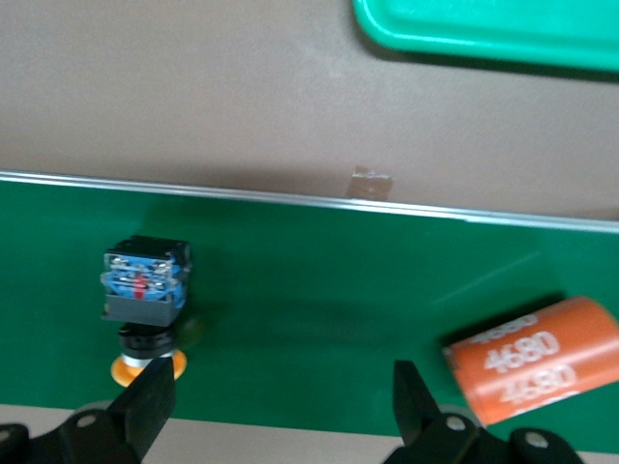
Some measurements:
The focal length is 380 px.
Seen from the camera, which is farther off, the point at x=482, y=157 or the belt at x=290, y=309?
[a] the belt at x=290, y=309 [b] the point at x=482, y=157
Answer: b
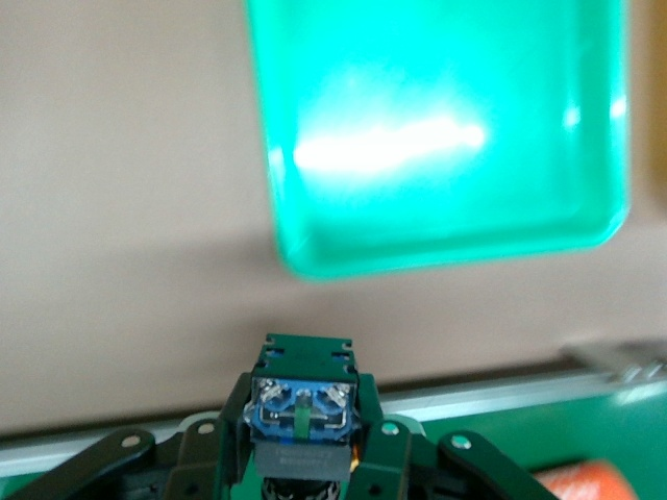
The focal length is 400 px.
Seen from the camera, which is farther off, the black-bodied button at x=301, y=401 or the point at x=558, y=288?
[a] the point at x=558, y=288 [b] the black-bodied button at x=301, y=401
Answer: a
